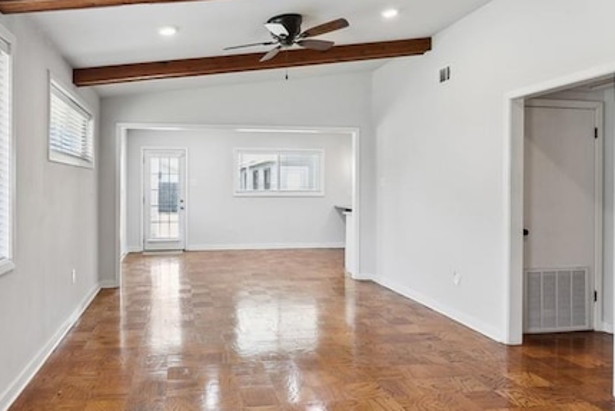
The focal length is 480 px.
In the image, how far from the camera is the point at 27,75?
2.98 meters

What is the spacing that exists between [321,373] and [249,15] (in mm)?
2690

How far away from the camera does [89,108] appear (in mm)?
5049

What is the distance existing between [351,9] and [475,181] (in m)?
1.87

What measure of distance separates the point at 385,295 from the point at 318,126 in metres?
2.33

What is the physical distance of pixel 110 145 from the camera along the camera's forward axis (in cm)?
578

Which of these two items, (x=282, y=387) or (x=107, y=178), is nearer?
(x=282, y=387)

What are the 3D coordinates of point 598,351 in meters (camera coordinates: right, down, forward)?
(2.22, 1.11, 4.03)

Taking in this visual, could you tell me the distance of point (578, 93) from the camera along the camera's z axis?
14.4ft

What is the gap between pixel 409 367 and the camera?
3.54 metres

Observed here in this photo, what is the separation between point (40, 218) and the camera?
10.7 feet

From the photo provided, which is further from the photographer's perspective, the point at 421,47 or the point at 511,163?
the point at 421,47

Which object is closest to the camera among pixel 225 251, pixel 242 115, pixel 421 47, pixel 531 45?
pixel 531 45

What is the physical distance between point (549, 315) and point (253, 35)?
3.58 metres

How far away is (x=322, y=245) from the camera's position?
31.3 feet

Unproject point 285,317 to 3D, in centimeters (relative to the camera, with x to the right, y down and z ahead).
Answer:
(-23, 107, 469)

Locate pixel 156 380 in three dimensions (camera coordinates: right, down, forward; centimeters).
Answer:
(-99, 114, 309)

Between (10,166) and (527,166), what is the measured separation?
3.95m

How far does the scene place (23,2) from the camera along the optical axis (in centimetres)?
245

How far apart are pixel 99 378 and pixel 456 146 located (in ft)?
11.9

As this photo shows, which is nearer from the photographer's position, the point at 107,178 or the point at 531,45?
the point at 531,45

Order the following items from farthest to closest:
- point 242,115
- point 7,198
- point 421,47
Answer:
point 242,115, point 421,47, point 7,198

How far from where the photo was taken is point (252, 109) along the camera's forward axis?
6239 millimetres
